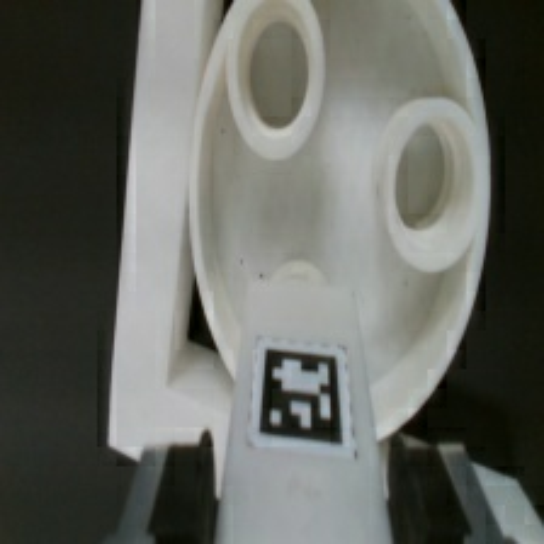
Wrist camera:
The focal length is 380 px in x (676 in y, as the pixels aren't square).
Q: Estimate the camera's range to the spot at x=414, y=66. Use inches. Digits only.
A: 5.8
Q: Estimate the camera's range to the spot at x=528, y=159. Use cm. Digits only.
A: 15.7
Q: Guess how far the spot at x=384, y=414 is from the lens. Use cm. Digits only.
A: 14.8
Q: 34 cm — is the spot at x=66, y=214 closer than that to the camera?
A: yes
